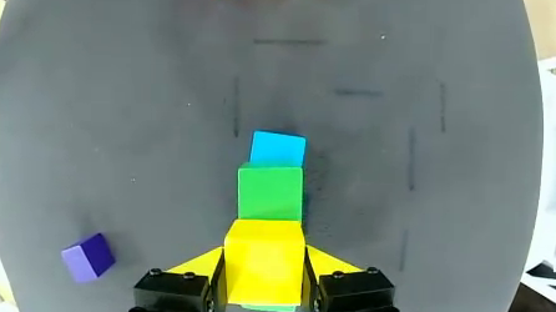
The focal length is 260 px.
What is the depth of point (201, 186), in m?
0.179
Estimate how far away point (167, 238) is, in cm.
18.1
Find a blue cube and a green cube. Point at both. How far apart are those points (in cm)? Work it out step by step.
Blue cube: pixel (272, 147), depth ~ 14.9 cm
Green cube: pixel (269, 191), depth ~ 12.1 cm
Difference in the image plane ~ 2.1 cm
Depth difference = 14.9 - 12.1 = 2.8 cm
Total distance = sqrt(difference in the image plane**2 + depth difference**2) = sqrt(2.1**2 + 2.8**2) = 3.5 cm
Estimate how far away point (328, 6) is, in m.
0.172
